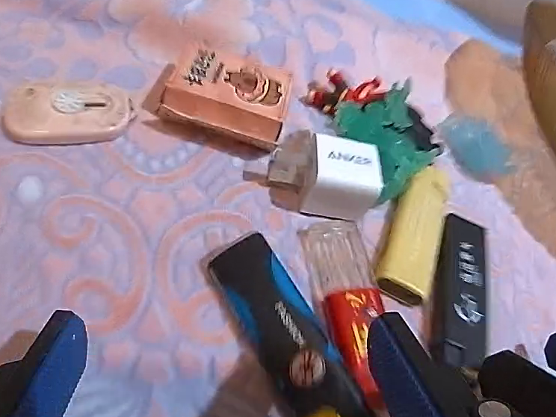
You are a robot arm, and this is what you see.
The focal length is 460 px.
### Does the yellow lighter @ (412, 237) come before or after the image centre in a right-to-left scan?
before

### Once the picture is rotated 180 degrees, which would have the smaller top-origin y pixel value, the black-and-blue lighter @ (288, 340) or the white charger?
the black-and-blue lighter

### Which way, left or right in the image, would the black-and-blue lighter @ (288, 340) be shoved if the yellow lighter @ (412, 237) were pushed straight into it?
left

